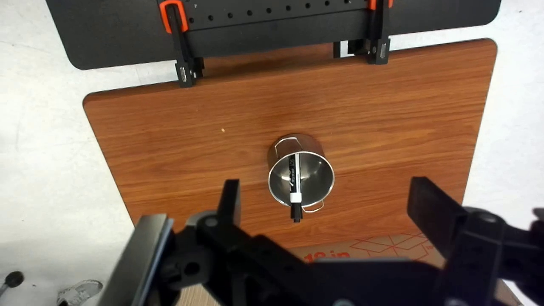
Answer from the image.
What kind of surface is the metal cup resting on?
It is resting on a brown board with a wood-grain look.

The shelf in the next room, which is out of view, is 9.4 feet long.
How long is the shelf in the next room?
The shelf in the next room is 9.4 feet long.

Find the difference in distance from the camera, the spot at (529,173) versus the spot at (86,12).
42.9 inches.

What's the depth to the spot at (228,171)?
20.3 inches.

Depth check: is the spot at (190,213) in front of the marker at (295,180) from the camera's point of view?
No.

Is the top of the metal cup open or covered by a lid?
The top of the cup is open, with no lid on it.

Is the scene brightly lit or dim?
Bright

